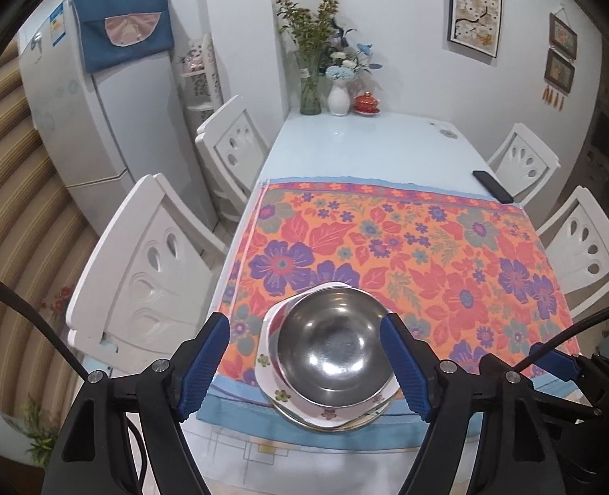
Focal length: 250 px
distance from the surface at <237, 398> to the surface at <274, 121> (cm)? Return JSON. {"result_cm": 94.0}
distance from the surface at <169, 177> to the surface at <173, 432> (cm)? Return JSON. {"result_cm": 121.7}
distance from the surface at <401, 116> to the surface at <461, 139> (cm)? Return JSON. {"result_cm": 29.1}
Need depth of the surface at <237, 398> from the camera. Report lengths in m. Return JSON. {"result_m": 0.282}
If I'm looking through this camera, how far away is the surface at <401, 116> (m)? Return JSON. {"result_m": 0.942}
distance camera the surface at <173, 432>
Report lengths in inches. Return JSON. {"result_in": 1.8}
